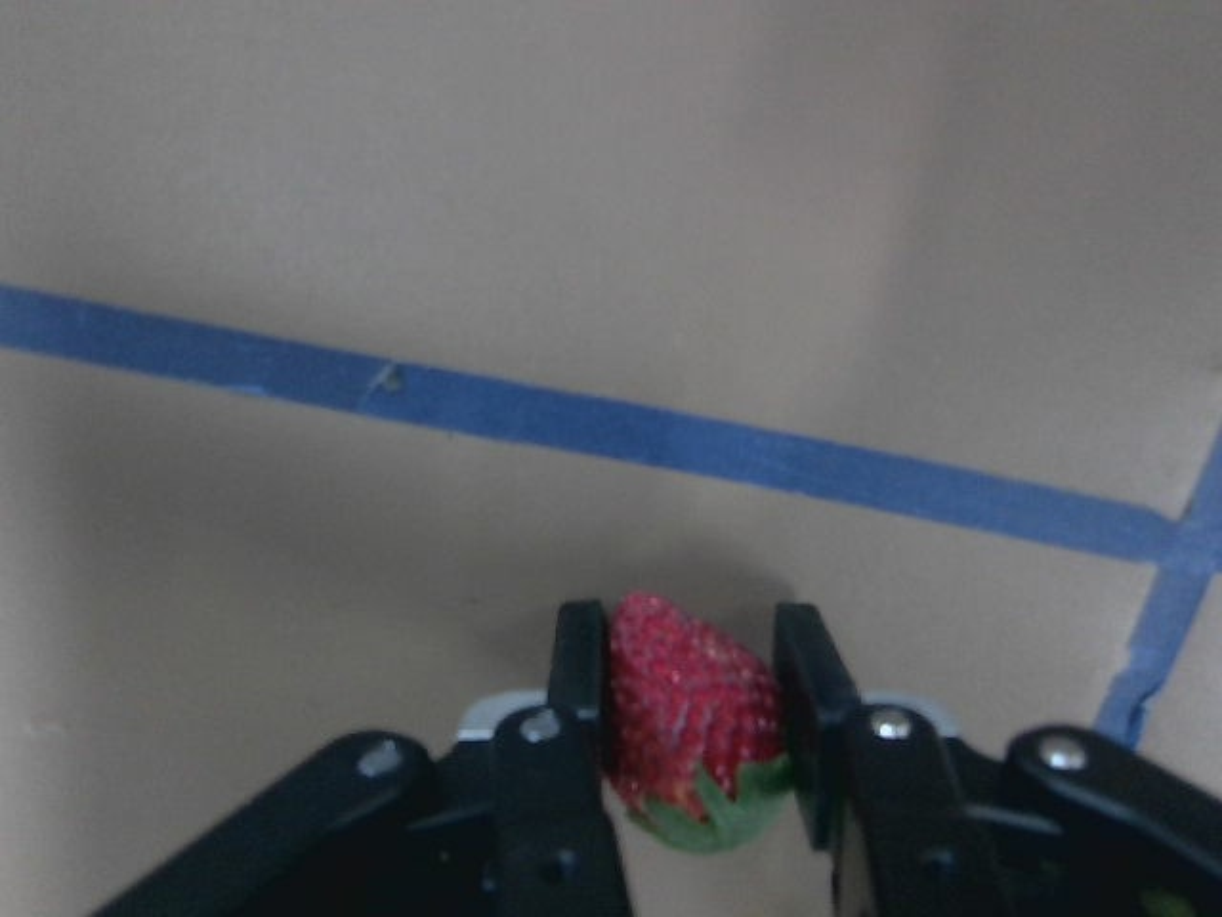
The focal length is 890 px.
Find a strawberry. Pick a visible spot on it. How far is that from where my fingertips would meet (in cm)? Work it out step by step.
Where the fingertips would meet: at (690, 671), depth ≈ 15.9 cm
Strawberry: at (697, 763), depth ≈ 12.7 cm
Forward = object depth - fingertip depth = 12.7 - 15.9 = -3.2 cm
Right of the fingertips ≈ -0.1 cm
Down from the fingertips ≈ 0.5 cm
Total distance = √(forward² + right² + down²) = √((-3.2)² + (-0.1)² + 0.5²) = 3.2 cm
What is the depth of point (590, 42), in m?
0.126
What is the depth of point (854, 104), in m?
0.129
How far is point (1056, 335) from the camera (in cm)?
14.0
